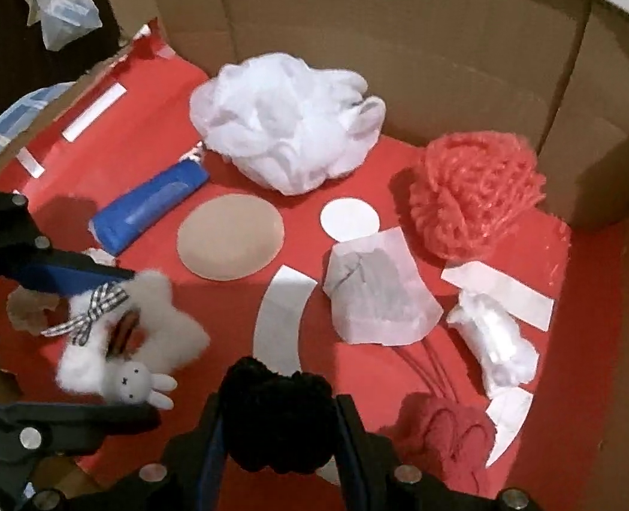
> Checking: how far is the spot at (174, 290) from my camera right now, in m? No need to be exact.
around 0.18 metres
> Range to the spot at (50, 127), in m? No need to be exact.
around 0.19 metres
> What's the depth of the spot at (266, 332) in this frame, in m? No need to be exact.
around 0.16 metres
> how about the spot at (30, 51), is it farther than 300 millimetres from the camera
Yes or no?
yes
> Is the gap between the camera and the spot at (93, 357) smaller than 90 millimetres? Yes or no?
no
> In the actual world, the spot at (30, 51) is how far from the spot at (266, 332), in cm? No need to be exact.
around 133 centimetres
